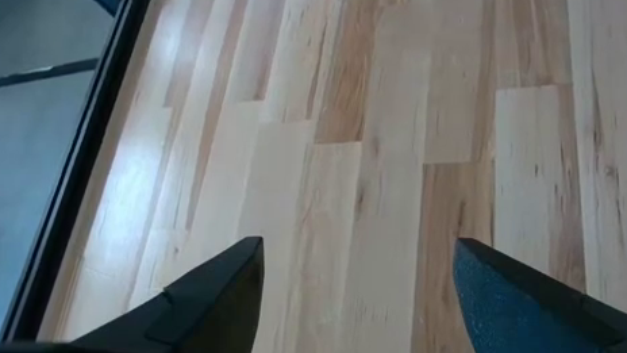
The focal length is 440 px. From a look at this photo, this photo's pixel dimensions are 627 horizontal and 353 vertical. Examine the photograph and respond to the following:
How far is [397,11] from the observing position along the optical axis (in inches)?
13.44

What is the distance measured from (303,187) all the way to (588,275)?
0.183 m

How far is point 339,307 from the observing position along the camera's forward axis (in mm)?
270

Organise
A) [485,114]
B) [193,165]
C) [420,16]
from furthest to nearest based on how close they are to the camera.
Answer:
[193,165] → [420,16] → [485,114]

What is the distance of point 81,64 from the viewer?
2.304 meters

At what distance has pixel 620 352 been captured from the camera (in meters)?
0.056

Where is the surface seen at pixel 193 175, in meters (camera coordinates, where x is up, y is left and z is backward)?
(0.001, 0.100, -0.369)

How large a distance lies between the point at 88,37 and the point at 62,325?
7.998 ft

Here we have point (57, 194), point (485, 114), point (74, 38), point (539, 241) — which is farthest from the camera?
point (74, 38)

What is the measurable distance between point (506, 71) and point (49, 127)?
2409 millimetres

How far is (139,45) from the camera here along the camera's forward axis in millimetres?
479

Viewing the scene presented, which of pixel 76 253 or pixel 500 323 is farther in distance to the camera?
pixel 76 253

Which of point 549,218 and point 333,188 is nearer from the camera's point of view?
point 549,218

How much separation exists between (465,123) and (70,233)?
35.7 cm

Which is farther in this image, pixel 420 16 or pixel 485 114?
pixel 420 16

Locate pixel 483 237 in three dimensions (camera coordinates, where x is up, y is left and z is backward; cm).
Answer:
(-3.5, -9.8, -24.9)

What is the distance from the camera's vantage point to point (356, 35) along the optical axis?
350 millimetres

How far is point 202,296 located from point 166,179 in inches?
12.88

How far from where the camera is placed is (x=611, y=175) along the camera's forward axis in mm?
232

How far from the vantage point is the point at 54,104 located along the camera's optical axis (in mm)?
2274

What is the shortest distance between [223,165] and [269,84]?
0.079 metres

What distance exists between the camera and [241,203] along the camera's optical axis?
0.335 m

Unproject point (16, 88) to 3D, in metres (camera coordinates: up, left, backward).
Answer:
(0.496, 1.677, -2.509)
